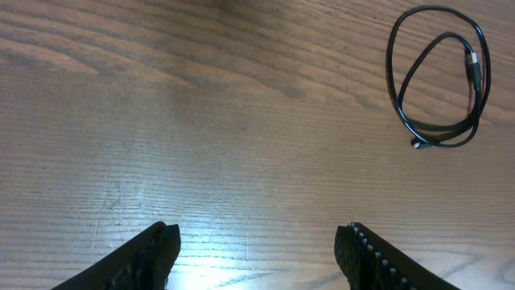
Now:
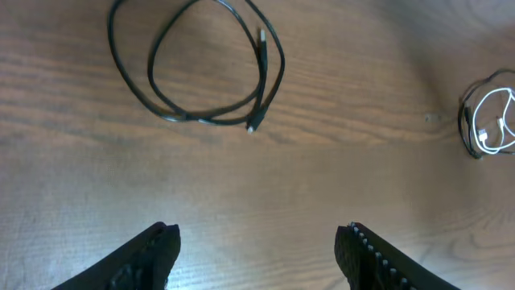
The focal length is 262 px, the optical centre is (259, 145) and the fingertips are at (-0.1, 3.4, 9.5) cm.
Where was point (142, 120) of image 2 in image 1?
[230, 65]
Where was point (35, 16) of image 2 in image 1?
out of view
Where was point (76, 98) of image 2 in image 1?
[171, 36]
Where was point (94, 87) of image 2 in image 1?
[186, 26]
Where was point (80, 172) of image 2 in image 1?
[169, 110]
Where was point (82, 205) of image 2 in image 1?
[168, 142]
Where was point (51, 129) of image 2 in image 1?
[147, 64]
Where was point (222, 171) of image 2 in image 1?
[301, 129]
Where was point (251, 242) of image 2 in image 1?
[321, 207]
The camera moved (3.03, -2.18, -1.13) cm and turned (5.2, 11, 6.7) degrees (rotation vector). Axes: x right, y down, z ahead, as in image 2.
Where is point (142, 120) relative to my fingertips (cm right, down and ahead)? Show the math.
Same point in image 1: (230, 65)
Lens distortion: small
Without the rotation = (230, 65) rotated by (-5.2, -11, -6.7) degrees = (171, 94)
Disparity in x = 171 − 142 = 29 px
Pixels from centre = 171 − 259 = -88 px
Depth = (focal length × move right − pixels from centre × move ahead) / disparity = (262 × 3.03 − (-88) × (-1.13)) / 29 = (793.86 − 99.44) / 29 = 694.42 / 29 = 23.9 cm
Right of the camera = (x − centre x) × depth / focal length = (142 − 259) × 23.9 / 262 = -10.7 cm
Down from the camera = (y − centre y) × depth / focal length = (120 − 145) × 23.9 / 262 = -2.3 cm
From the fingertips = (right, down, depth) − fingertips = (-10.7, -2.3, 23.9) − (-0.1, 3.4, 9.5) = (-10.6, -5.7, 14.4) cm
Between the fingers? no
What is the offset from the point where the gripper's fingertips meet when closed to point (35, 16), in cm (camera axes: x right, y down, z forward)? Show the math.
Same point in image 1: out of view, so can't triangulate
Depth by eye ≈ 21.0 cm
Right of the camera ≈ -18.2 cm
Down from the camera ≈ -10.5 cm
From the fingertips = (right, down, depth) − fingertips = (-18.2, -10.5, 21.0) − (-0.1, 3.4, 9.5) = (-18.1, -13.9, 11.5) cm
Between the fingers? no
